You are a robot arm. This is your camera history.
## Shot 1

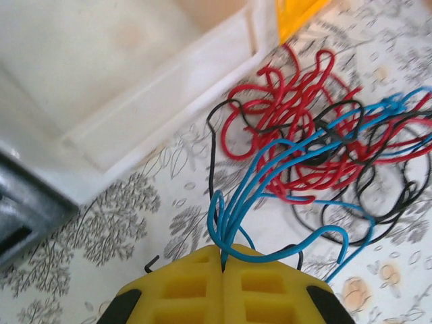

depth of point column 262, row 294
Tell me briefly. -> 2.4 inches or so.
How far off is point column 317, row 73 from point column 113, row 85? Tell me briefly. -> My estimate is 4.9 inches.
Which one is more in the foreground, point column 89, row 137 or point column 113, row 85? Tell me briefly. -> The closer one is point column 89, row 137.
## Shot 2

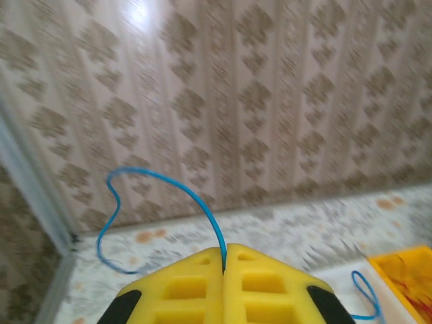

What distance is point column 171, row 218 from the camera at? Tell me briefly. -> Roughly 27.9 inches from the viewpoint.
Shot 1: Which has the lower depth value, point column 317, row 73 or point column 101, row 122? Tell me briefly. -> Point column 101, row 122 is closer to the camera.
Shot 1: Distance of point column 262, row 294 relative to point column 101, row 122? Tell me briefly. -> They're about 3.1 inches apart.
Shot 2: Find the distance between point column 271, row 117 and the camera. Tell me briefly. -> Maybe 23.2 inches.
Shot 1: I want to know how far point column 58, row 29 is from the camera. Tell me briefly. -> Roughly 5.5 inches from the viewpoint.
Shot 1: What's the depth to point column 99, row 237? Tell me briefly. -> Maybe 5.1 inches.
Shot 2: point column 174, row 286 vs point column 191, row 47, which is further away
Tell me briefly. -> Looks like point column 191, row 47.
